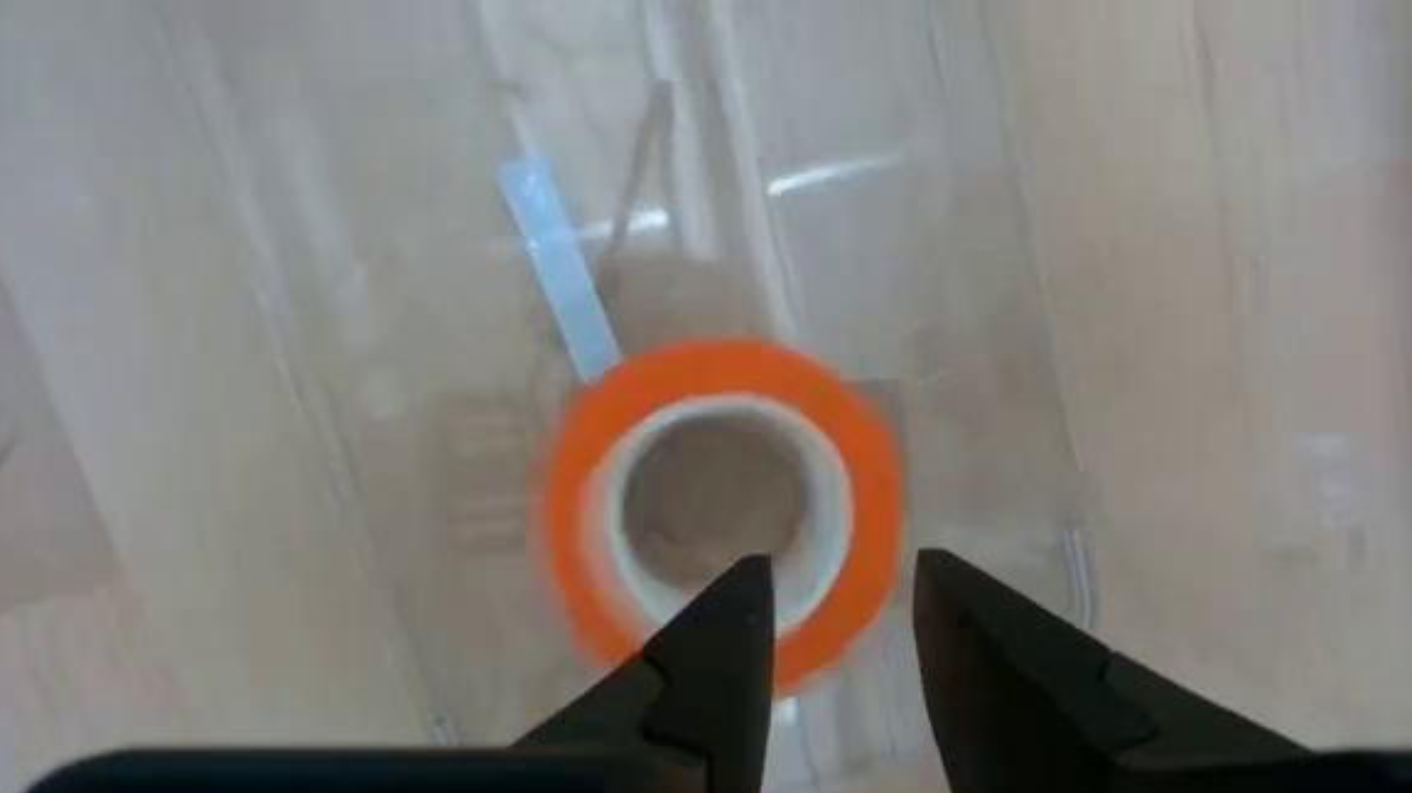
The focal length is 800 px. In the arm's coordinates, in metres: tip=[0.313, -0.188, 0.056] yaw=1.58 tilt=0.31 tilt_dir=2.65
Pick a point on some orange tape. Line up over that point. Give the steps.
Orange tape: at (718, 506)
Going straight down, the gripper lands at: (772, 510)
Gap right in the picture ≈ -0.011 m
Gap up in the picture ≈ 0.001 m
Picture right, in the arm's axes = (cos(yaw), sin(yaw)) = (cos(1.58), sin(1.58)) = (-0.009, 1.000)
Picture up, in the arm's axes = (-sin(yaw), cos(yaw)) = (-1.000, -0.009)
Move = gap right * picture right + gap up * picture up = -0.011 * (-0.009, 1.000) + 0.001 * (-1.000, -0.009) = (-0.001, -0.011) m
Target = tip + move = (0.313, -0.188) + (-0.001, -0.011) = (0.312, -0.199) m
Length of the move = sqrt((-0.001)^2 + (-0.011)^2) = 0.011 m
Lined up before the move (within 0.02 m)? 0.011 < 0.02, so yes
